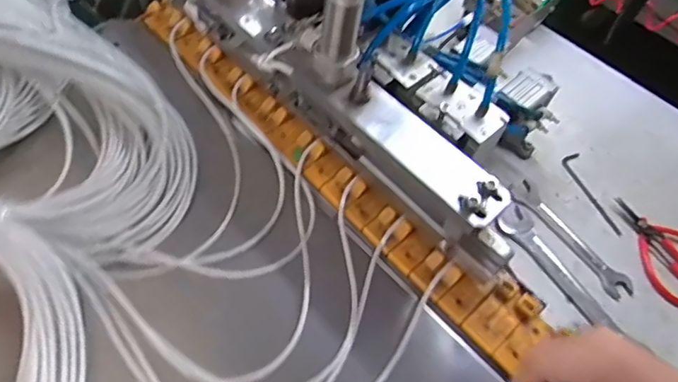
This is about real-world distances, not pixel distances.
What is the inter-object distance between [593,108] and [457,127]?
19.64 inches

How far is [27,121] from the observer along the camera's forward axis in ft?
1.426

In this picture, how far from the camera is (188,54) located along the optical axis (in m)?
0.510

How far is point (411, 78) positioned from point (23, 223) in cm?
32.4

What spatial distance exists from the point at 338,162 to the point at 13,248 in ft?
0.837

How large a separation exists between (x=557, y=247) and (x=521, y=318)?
0.741 ft

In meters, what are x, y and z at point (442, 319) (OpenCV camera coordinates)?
(0.077, 0.096, 0.401)

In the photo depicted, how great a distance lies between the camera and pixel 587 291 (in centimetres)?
57.7

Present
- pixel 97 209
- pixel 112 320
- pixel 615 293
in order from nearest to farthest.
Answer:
pixel 112 320 < pixel 97 209 < pixel 615 293

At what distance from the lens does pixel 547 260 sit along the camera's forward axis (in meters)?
0.580

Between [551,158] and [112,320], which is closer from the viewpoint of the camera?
[112,320]

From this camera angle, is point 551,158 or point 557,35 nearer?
point 551,158

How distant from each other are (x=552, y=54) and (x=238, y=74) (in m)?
0.566

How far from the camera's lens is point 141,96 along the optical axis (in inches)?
17.10

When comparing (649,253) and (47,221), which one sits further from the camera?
(649,253)

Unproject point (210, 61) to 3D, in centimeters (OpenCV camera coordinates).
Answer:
(-12.9, -13.0, 50.2)

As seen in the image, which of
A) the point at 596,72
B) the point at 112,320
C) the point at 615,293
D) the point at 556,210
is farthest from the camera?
the point at 596,72

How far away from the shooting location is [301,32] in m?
0.397

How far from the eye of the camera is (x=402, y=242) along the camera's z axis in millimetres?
420

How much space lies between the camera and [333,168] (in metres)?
0.448

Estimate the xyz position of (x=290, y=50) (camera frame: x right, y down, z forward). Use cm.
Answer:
(-3.9, -11.2, 40.5)

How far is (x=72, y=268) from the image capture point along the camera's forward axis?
0.364 meters

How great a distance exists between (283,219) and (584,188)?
428 millimetres
